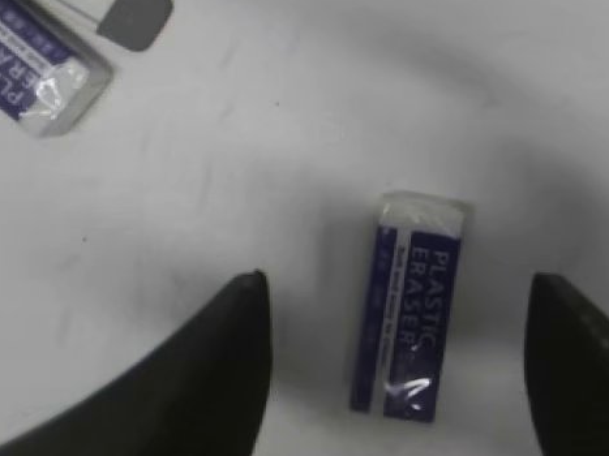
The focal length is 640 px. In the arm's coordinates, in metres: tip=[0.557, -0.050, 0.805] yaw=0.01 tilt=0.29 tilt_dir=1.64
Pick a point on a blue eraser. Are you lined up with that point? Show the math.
Blue eraser: pixel (410, 306)
Where the gripper would land: (398, 299)
Error right in the picture ≈ 0.003 m
Error up in the picture ≈ -0.002 m
Picture right, in the arm's axes = (cos(yaw), sin(yaw)) = (cos(0.01), sin(0.01)) = (1.000, 0.010)
Picture up, in the arm's axes = (-sin(yaw), cos(yaw)) = (-0.010, 1.000)
Move = error right × picture right + error up × picture up = 0.003 × (1.000, 0.010) + (-0.002) × (-0.010, 1.000) = (0.003, -0.002) m
New position = tip + move = (0.557, -0.050) + (0.003, -0.002) = (0.560, -0.052) m
Length of the move = √(0.003² + (-0.002)²) = 0.004 m
Lined up (within 0.02 m)? 0.004 < 0.02, so yes
